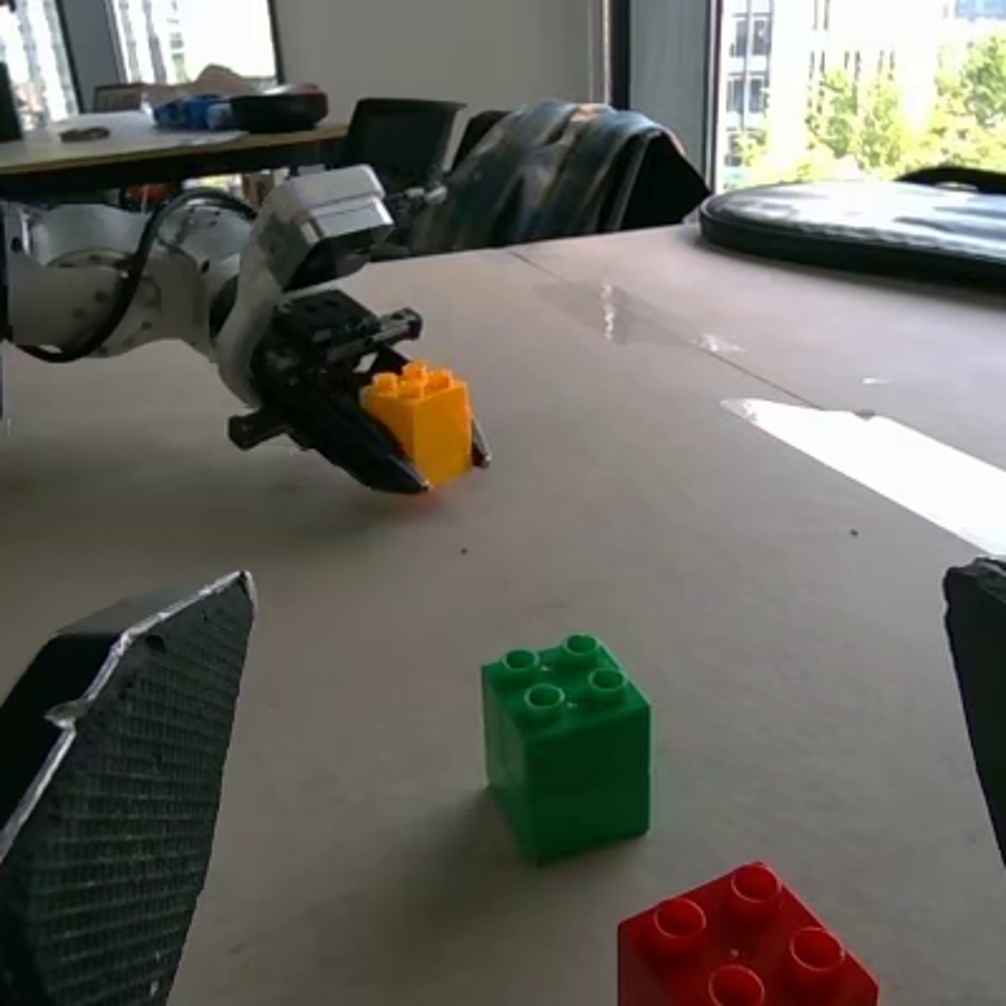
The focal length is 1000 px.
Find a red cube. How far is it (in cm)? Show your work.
Pixel: (742, 997)
Endpoints: (618, 978), (871, 978)
Apparent span = 871 − 618 = 253 px
Physical span ≈ 4.2 cm
Distance = focal length × physical span / apparent span = 1000 × 4.2 / 253 = 16.6 cm
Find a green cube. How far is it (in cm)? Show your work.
Pixel: (563, 712)
Endpoints: (546, 651), (594, 846)
Apparent span = √((594 − 546)² + (846 − 651)²) = 201 px
Physical span ≈ 4.8 cm
Distance = focal length × physical span / apparent span = 1000 × 4.8 / 201 = 23.9 cm
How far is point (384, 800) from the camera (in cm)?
26.1
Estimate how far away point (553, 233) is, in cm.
101.6
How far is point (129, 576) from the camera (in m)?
0.371
